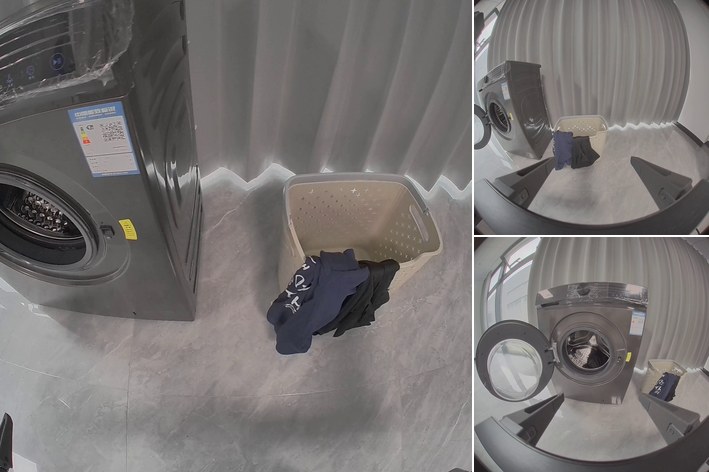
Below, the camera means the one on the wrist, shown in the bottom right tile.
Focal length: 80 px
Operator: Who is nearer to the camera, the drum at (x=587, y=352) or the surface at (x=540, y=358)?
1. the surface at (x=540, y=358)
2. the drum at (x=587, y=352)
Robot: 1
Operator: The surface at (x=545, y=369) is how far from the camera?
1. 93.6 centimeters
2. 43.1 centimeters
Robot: 2
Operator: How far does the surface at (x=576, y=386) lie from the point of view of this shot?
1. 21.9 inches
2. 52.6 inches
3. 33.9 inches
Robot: 1
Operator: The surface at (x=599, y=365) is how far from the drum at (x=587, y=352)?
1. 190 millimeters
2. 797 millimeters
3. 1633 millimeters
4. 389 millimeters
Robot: 1
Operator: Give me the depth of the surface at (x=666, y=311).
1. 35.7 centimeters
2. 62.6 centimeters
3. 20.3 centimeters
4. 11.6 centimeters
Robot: 2
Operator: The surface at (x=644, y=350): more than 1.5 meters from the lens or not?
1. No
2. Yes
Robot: 1
